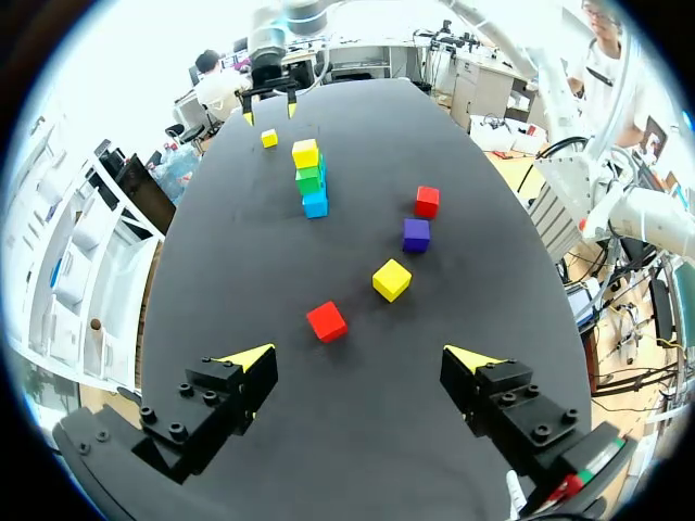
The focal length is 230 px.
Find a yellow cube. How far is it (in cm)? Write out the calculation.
Position in the image: (389, 281)
Endpoints: (379, 292), (403, 268)
Apparent size = √((403 − 379)² + (292 − 268)²) = 34 px
Actual size ≈ 3.6 cm
Depth = focal length × actual size ÷ apparent size = 230 × 3.6 ÷ 34 = 24.4 cm
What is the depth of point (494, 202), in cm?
32.2
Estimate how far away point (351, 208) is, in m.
0.330
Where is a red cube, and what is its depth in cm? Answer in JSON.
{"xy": [329, 326], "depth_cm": 22.0}
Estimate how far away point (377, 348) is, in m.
0.234
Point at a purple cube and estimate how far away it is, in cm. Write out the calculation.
Position in the image: (416, 228)
Endpoints: (416, 219), (416, 252)
Apparent size = 252 − 219 = 33 px
Actual size ≈ 4.0 cm
Depth = focal length × actual size ÷ apparent size = 230 × 4.0 ÷ 33 = 27.9 cm
